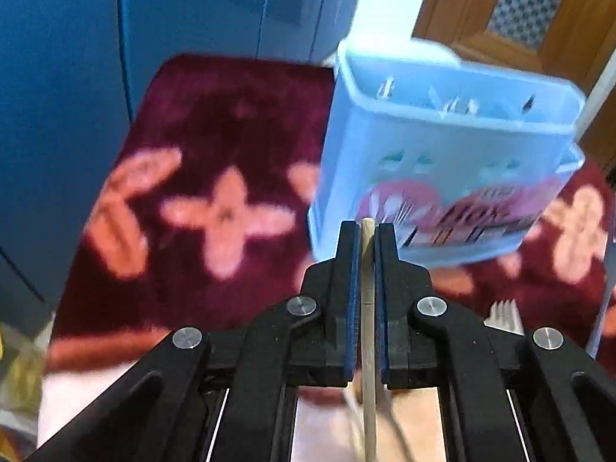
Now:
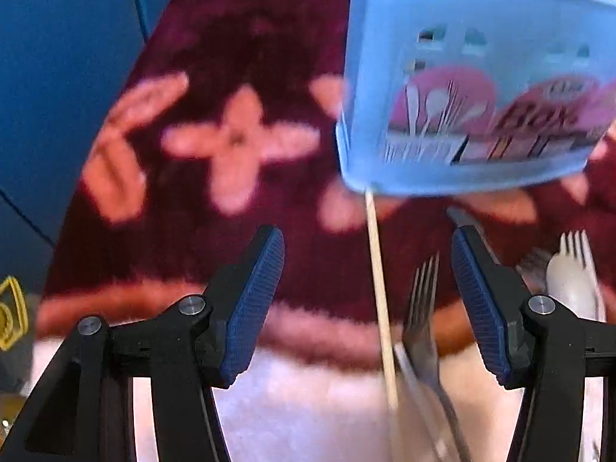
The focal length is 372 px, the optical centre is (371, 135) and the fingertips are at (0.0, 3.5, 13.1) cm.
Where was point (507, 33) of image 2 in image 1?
[450, 156]
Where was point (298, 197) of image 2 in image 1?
[278, 268]
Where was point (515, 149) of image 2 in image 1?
[455, 237]
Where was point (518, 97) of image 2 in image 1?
[457, 200]
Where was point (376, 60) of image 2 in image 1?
[348, 174]
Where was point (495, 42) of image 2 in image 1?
[440, 162]
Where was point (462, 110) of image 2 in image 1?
[412, 210]
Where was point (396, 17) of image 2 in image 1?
[366, 146]
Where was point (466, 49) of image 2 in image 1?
[417, 167]
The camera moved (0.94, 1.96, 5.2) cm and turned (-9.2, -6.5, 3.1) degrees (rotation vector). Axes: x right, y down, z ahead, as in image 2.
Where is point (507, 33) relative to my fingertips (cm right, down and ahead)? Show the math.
In image 1: (450, 156)
Lens distortion: too large to triangulate
Depth: about 14.2 cm
Right of the camera: about 5.6 cm
Down from the camera: about -4.2 cm
Offset = (right, down, depth) - fingertips = (5.6, -4.2, 14.2) - (0.0, 3.5, 13.1) = (5.6, -7.7, 1.1) cm
Between the fingers? no
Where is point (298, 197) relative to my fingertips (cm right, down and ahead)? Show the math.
In image 1: (278, 268)
Lens distortion: too large to triangulate
Depth: about 20.9 cm
Right of the camera = (x - centre x) * depth / focal length = (298 - 371) * 20.9 / 372 = -4.1 cm
Down from the camera = (y - centre y) * depth / focal length = (197 - 135) * 20.9 / 372 = 3.5 cm
Offset = (right, down, depth) - fingertips = (-4.1, 3.5, 20.9) - (0.0, 3.5, 13.1) = (-4.1, 0.0, 7.8) cm
Between the fingers? no
